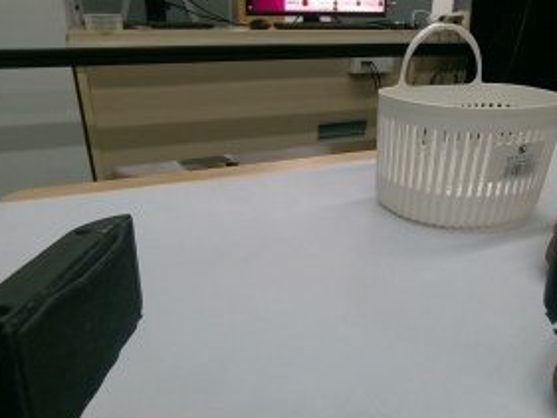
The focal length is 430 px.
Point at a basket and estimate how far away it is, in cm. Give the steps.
Pixel: (468, 133)
Edges: (379, 106), (549, 158)
Apparent size = sqrt((549 - 379)^2 + (158 - 106)^2) = 178 px
Real size ≈ 14.3 cm
Depth = focal length * real size / apparent size = 430 * 14.3 / 178 = 34.5 cm
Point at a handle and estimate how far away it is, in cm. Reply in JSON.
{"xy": [439, 26], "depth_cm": 39.9}
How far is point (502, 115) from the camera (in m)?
0.311
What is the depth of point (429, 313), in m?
0.255
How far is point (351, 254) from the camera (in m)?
0.319
